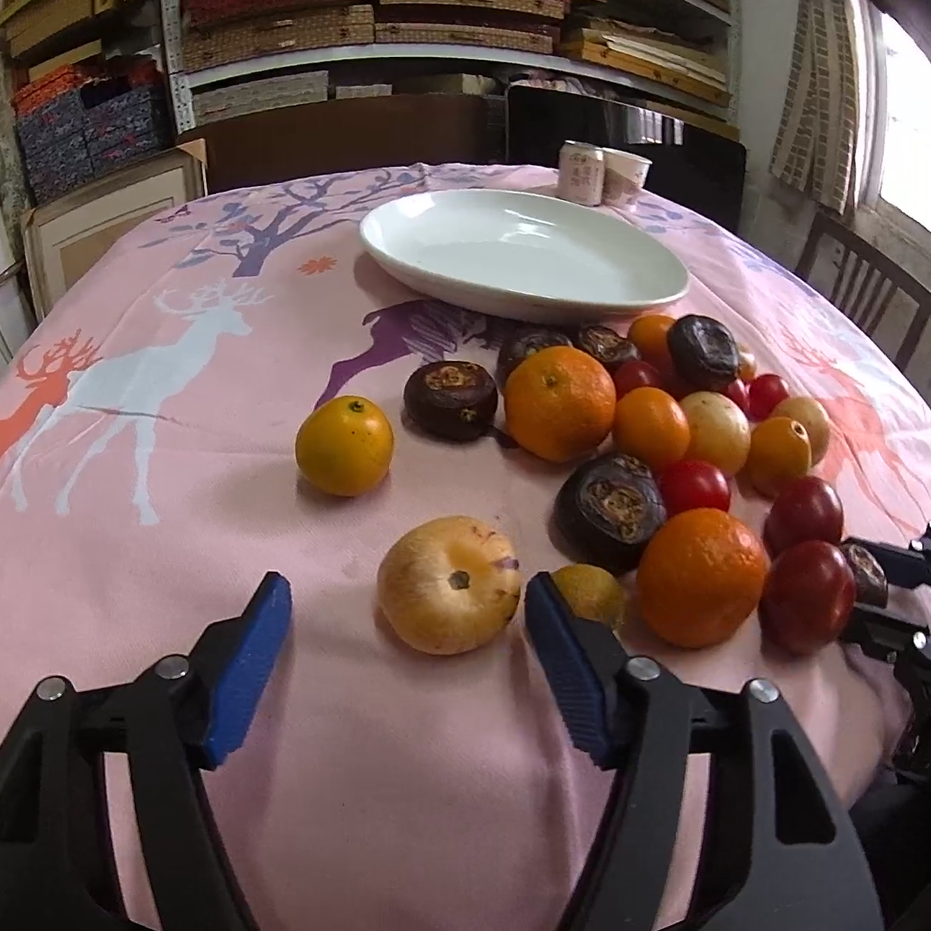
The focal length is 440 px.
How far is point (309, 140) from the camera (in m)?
0.97
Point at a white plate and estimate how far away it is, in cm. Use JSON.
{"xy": [510, 254], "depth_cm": 32.9}
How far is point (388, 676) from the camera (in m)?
0.12
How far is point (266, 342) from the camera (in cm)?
25.1
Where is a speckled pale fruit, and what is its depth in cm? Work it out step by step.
Pixel: (450, 576)
Edges: (384, 616), (515, 556)
Size in pixels = sqrt((515 - 384)**2 + (616 - 556)**2) = 144 px
Actual size ~ 4.1 cm
Depth = focal length * actual size / size in pixels = 440 * 4.1 / 144 = 12.5 cm
